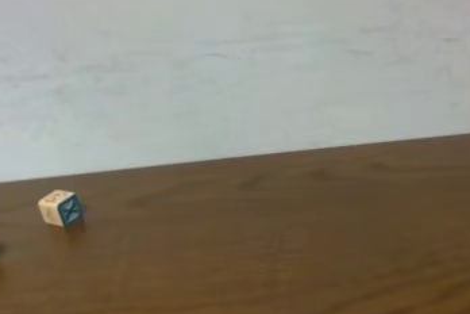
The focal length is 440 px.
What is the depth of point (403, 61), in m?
0.571
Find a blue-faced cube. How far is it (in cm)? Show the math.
Position in the image: (60, 205)
Endpoints: (42, 215), (79, 202)
Size in pixels = √((79 − 42)² + (215 − 202)²) = 39 px
Physical size ≈ 4.2 cm
Distance from the camera = focal length × physical size / size in pixels = 440 × 4.2 / 39 = 47.4 cm
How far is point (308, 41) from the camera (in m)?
0.552
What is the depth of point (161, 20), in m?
0.529
